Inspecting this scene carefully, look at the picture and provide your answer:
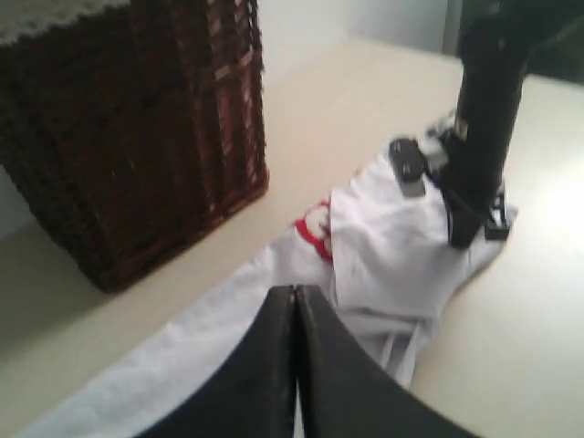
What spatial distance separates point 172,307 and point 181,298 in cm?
1.4

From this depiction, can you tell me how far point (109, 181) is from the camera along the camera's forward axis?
1.495 feet

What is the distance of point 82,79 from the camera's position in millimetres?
392

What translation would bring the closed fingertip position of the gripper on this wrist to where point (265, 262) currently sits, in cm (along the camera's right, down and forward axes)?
(-3.2, 4.5, 42.0)

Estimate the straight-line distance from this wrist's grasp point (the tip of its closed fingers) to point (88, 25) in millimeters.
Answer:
353

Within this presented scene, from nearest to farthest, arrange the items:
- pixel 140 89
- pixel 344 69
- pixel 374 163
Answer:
pixel 140 89, pixel 374 163, pixel 344 69

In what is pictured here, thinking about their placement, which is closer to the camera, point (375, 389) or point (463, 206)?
point (375, 389)

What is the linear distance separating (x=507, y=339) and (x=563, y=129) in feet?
1.353

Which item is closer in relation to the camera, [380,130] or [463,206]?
[463,206]

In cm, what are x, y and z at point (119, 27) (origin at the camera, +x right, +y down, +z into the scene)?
(-14.9, -14.9, 39.5)

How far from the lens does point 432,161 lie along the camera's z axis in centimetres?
44.3

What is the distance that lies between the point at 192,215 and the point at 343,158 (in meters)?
0.256

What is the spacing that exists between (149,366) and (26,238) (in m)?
0.314

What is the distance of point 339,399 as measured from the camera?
0.221 feet

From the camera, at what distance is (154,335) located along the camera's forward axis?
18.17 inches

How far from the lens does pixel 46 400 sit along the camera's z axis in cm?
43.8

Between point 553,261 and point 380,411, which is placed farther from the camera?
point 553,261

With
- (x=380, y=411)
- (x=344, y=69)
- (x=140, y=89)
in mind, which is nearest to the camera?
(x=380, y=411)

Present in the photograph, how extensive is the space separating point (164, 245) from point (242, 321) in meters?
0.143

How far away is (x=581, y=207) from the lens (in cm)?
56.9

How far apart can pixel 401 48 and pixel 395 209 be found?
55.4 cm

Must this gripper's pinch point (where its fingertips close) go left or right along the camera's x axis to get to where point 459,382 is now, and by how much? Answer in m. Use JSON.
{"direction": "right", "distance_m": 0.152}

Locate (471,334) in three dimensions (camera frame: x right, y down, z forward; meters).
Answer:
(0.179, 0.135, 0.450)

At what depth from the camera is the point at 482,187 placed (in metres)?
0.439

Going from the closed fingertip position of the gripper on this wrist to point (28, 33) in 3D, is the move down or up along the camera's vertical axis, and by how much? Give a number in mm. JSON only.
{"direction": "up", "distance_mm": 158}

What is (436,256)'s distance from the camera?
1.625 feet

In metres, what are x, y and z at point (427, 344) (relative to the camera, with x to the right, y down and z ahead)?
(0.135, 0.143, 0.444)
